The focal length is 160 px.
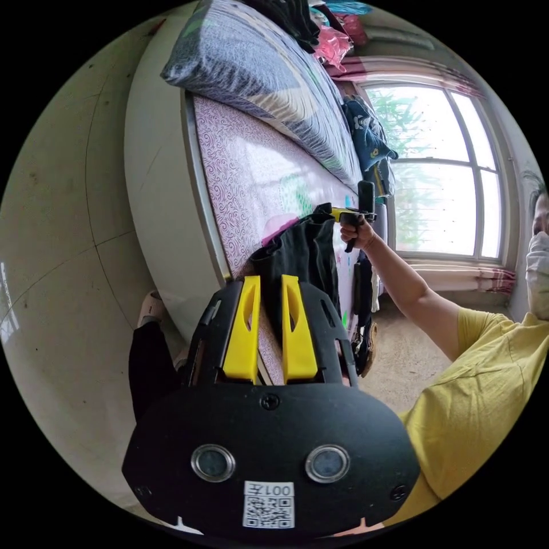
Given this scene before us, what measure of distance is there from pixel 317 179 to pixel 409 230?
2.184 meters

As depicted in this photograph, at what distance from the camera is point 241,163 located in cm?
14.7

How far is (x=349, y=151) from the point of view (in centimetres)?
51.8

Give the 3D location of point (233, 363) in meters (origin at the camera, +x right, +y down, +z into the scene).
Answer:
(-0.019, 0.038, 0.065)

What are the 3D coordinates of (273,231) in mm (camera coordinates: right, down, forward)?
(-4, -62, 203)

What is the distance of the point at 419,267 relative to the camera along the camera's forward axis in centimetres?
146.0

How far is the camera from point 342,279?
582 millimetres

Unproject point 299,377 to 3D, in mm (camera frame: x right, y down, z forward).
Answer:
(10, 42, 62)

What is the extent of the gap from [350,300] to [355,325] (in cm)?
47.4

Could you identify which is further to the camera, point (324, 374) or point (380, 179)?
point (380, 179)

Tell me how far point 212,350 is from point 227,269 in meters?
0.095

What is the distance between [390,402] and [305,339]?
1.515 m

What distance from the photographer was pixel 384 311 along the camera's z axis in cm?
178.5

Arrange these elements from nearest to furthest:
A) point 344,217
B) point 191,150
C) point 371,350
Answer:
point 191,150 < point 344,217 < point 371,350

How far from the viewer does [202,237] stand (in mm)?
140

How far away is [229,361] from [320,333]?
0.047 m

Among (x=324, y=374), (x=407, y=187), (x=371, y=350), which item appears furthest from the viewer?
(x=407, y=187)

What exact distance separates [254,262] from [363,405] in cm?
15.4

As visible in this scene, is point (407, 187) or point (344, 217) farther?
point (407, 187)

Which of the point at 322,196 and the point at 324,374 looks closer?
the point at 324,374

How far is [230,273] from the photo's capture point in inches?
6.04

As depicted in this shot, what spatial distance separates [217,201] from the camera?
131mm

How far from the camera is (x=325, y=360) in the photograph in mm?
66
